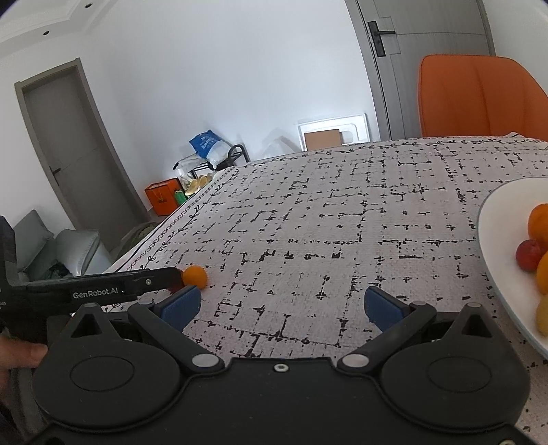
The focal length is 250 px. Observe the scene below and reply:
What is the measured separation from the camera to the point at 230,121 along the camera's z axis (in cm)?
181.4

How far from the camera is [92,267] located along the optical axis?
1.226 m

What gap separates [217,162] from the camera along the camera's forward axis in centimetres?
180.3

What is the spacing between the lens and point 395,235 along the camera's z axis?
0.714 ft

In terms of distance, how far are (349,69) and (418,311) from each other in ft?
5.369

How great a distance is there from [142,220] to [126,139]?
36.00 inches

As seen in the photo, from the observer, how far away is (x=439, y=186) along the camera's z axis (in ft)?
0.828

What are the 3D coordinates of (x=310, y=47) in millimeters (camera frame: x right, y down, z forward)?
(176, -1119, 1309)

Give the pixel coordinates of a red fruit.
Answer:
(528, 255)

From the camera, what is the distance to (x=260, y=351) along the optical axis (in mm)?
167

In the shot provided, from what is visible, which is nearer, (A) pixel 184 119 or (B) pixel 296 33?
(B) pixel 296 33

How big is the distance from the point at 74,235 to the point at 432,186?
6.411ft

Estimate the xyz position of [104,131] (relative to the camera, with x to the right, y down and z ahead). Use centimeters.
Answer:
(-181.0, -96.6, 201.6)

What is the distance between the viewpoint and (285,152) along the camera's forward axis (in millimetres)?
1609

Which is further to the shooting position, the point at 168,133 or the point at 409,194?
the point at 168,133

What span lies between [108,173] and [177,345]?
2802 mm

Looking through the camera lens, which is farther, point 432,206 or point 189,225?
point 189,225

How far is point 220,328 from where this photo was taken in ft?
0.640

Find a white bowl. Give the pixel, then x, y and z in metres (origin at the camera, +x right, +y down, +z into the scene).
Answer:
[493, 273], at (0.123, 0.027, 0.110)
